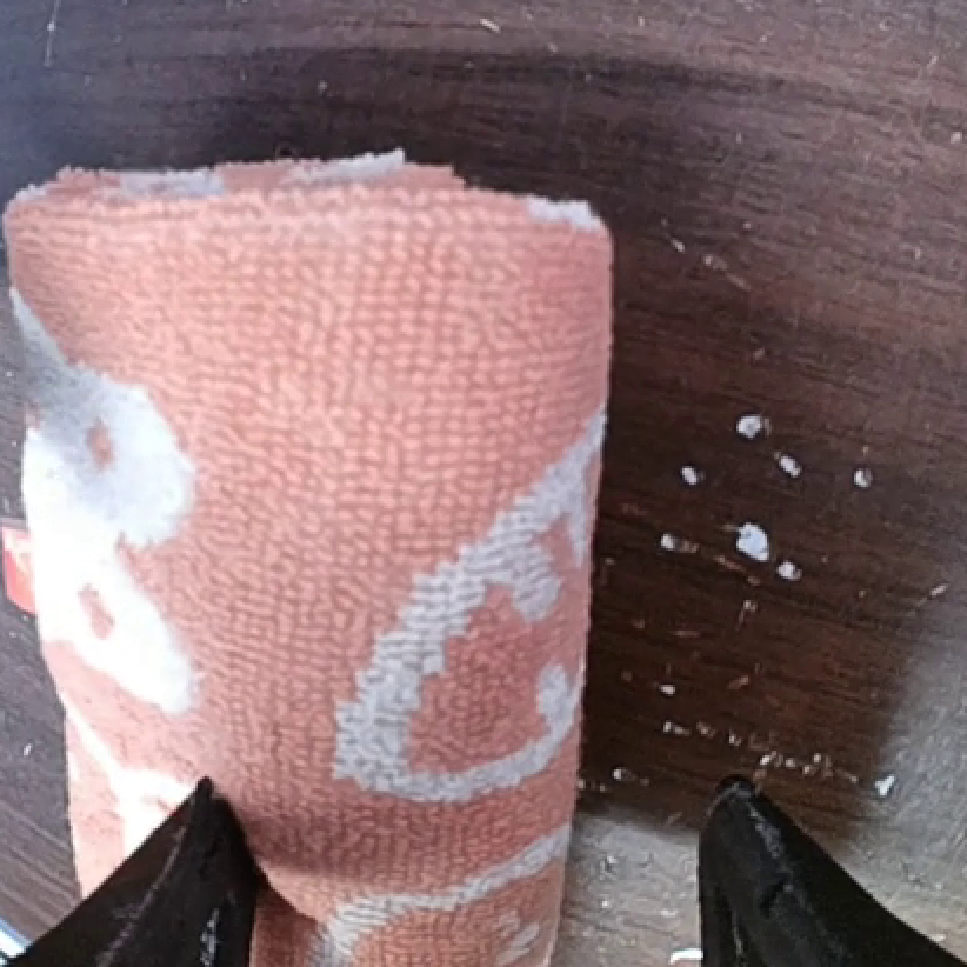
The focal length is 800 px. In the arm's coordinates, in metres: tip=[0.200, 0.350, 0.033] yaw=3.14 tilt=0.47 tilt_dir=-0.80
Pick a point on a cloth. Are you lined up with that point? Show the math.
Cloth: pixel (316, 379)
Spot straight below the gripper: (474, 824)
Offset right in the picture ≈ -0.001 m
Offset up in the picture ≈ 0.059 m
Picture right, in the arm's axes = (cos(yaw), sin(yaw)) = (cos(3.14), sin(3.14)) = (-1.000, 0.002)
Picture up, in the arm's axes = (-sin(yaw), cos(yaw)) = (-0.002, -1.000)
Move = offset right × picture right + offset up × picture up = -0.001 × (-1.000, 0.002) + 0.059 × (-0.002, -1.000) = (0.001, -0.059) m
New position = tip + move = (0.200, 0.350) + (0.001, -0.059) = (0.201, 0.291) m
Distance to move = √(0.001² + (-0.059)²) = 0.059 m
Lined up (within 0.02 m)? 0.059 ≥ 0.02, so no
